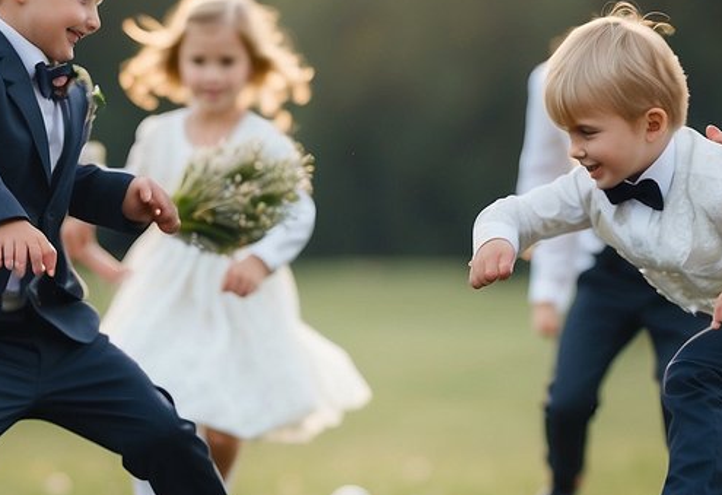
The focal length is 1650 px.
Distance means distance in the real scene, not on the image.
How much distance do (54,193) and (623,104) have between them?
1.54 metres

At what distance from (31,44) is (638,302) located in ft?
8.48

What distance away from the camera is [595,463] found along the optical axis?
9.81 m

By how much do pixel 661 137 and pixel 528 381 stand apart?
11.4 m

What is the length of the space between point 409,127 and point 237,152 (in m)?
31.3

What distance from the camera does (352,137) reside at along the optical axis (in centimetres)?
3678

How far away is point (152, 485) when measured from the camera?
4.49m

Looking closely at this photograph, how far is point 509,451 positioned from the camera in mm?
10990

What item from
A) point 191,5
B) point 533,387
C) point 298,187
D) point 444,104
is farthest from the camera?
point 444,104

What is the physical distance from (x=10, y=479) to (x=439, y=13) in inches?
1043

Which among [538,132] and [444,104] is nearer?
[538,132]

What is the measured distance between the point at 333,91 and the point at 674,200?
31.8 meters

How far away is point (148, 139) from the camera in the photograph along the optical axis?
6538mm

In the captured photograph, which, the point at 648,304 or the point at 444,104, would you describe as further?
the point at 444,104

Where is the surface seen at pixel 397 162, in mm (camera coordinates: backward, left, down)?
(-36952, -812, -1896)

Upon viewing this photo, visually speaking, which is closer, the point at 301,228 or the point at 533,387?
the point at 301,228

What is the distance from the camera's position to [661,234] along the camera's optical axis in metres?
4.40

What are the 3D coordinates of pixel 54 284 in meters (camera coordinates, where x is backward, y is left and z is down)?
(-4.45, 0.83, 0.10)

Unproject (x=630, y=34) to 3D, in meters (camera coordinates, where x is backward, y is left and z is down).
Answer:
(-4.35, -0.71, -0.56)

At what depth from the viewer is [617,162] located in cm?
434

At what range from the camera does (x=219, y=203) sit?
5.01 meters

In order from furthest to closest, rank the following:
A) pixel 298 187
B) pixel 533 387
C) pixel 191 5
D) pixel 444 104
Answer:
pixel 444 104, pixel 533 387, pixel 191 5, pixel 298 187

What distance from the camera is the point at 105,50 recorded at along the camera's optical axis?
117 feet
